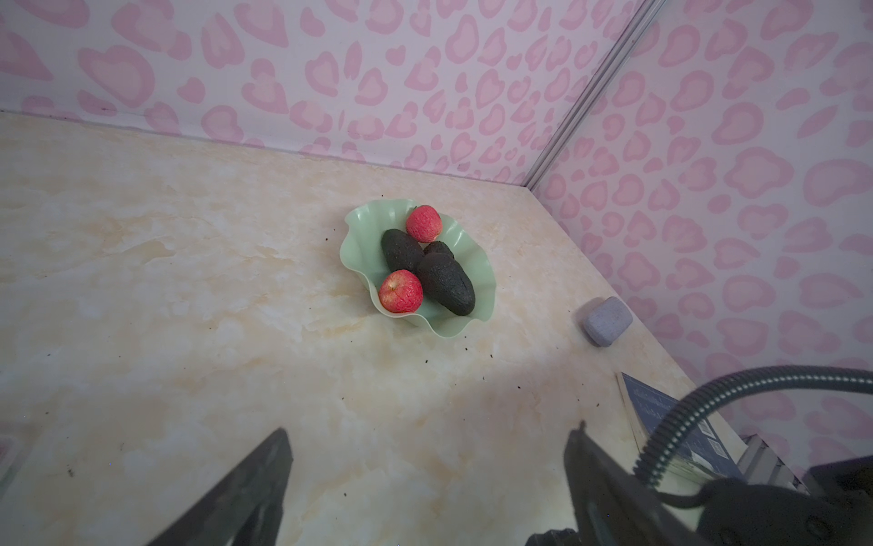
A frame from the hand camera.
the fruit bowl @ <360, 237> lateral side: left
